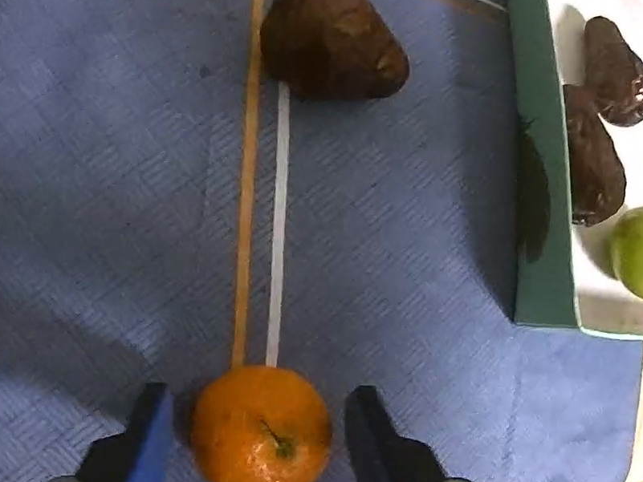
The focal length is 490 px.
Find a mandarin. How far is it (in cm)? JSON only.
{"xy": [262, 434], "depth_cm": 11.2}
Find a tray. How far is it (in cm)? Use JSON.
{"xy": [541, 176], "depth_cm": 14.5}
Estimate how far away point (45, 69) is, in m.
0.12
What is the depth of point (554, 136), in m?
0.14
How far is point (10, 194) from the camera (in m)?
0.12
